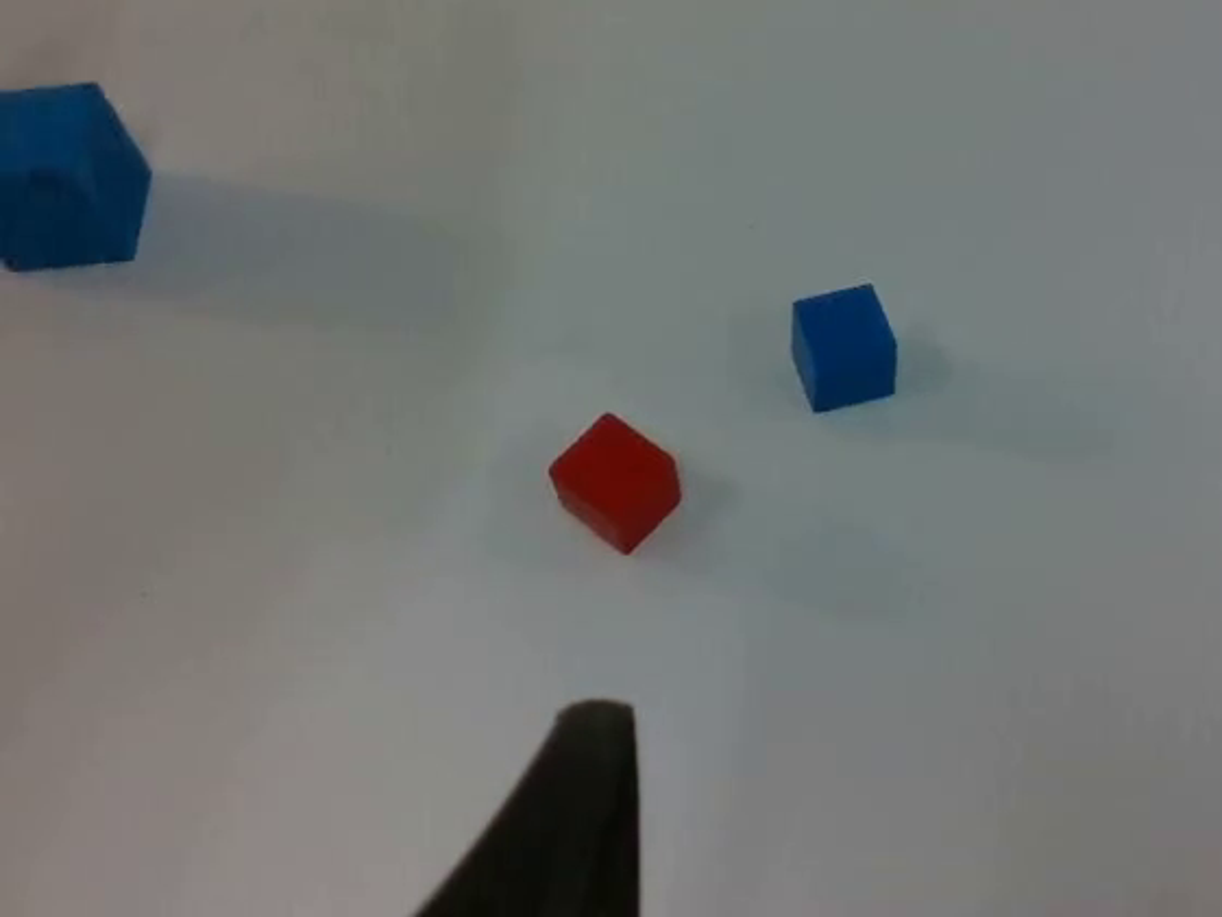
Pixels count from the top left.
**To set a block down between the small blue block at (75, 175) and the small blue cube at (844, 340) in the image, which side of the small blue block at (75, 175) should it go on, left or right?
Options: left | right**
right

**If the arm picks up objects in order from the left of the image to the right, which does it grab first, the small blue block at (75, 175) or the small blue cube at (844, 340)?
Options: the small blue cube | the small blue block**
the small blue block

